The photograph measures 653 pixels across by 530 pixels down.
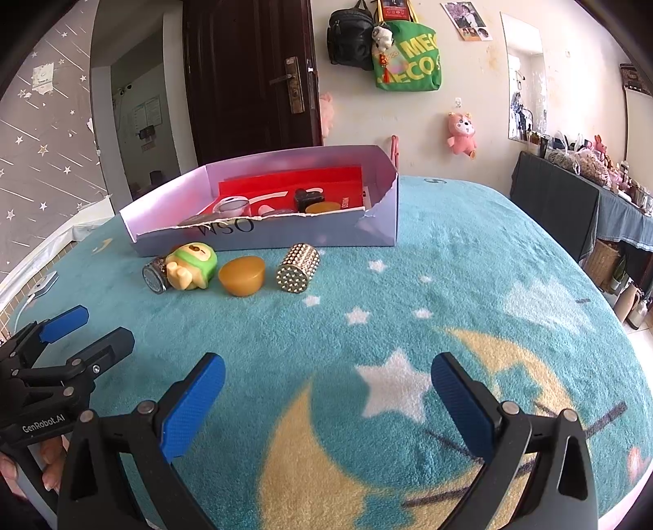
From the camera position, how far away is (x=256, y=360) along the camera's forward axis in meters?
0.130

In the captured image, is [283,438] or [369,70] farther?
[369,70]

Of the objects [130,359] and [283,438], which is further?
[130,359]

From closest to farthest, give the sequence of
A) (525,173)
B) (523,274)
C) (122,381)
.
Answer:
1. (122,381)
2. (523,274)
3. (525,173)

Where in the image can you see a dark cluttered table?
(580, 192)

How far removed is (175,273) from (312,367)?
0.417 ft

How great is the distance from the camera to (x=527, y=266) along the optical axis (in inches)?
6.91

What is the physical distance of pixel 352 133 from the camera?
3.635 feet

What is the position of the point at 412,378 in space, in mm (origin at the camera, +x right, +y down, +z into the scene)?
(42, 48, 113)

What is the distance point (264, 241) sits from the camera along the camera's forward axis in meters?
0.221

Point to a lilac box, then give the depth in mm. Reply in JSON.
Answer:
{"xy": [327, 237], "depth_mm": 213}

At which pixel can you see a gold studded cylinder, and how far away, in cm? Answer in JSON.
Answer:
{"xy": [298, 268], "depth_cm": 16.3}

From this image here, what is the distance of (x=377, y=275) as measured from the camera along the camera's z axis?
18.4 cm

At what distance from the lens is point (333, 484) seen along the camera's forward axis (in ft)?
0.249

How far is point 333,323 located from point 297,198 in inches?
7.30

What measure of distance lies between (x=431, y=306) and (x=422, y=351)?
0.122ft

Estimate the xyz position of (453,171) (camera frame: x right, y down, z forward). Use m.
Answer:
(0.674, -0.598, 1.124)

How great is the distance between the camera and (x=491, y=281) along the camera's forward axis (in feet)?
0.539

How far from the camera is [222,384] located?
0.102 meters

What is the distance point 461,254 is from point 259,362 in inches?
7.27
